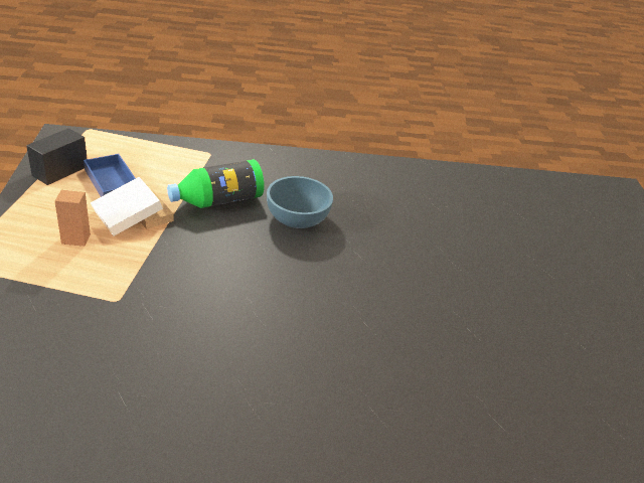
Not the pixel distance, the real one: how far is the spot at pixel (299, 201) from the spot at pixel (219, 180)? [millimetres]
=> About 153 mm.
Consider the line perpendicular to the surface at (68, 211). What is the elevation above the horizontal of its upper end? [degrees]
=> About 0 degrees.
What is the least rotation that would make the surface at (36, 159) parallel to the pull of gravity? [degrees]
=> About 0 degrees.
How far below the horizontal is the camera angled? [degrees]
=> About 38 degrees.
